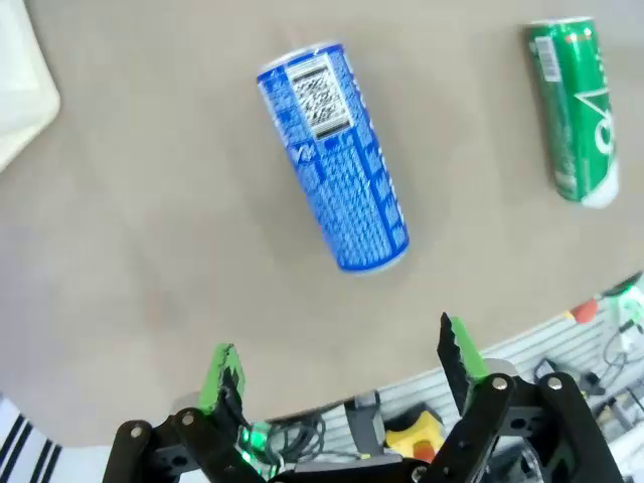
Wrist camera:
depth of the surface at (134, 431): 9.2 cm
distance from the surface at (258, 131) to the surface at (548, 345): 56.1 cm
the surface at (548, 345) z-depth: 51.4 cm
